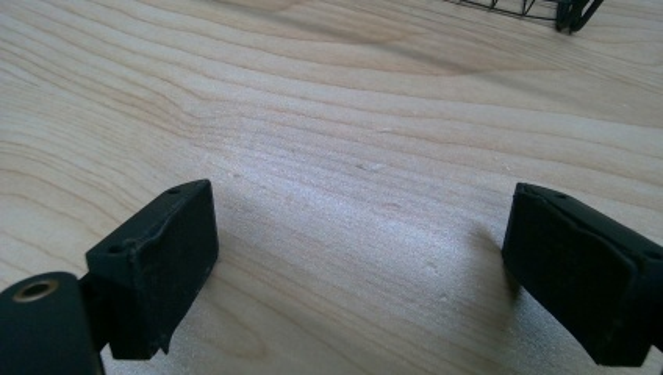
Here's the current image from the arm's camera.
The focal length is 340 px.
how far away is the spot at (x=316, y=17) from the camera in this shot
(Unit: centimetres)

Approximately 14.4 cm.

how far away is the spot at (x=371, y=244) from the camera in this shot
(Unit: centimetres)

Approximately 10.1 cm.

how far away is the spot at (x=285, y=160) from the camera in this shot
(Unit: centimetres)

Approximately 11.3 cm.

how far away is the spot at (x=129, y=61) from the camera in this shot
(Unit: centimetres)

Approximately 13.3 cm.

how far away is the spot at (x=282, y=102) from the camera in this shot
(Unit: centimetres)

Approximately 12.4 cm.

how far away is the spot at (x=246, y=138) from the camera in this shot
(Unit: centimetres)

Approximately 11.7 cm.

